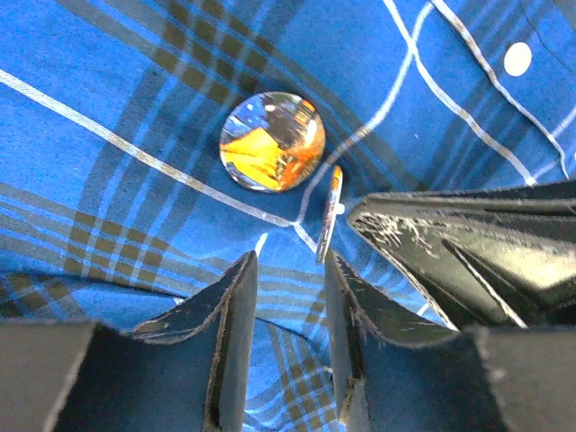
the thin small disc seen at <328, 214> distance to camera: 15 cm.
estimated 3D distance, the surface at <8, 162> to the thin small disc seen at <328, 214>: 12 cm.
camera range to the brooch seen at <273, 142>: 14 cm.
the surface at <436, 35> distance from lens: 14 cm.
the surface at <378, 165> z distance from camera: 16 cm.
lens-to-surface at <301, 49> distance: 12 cm.
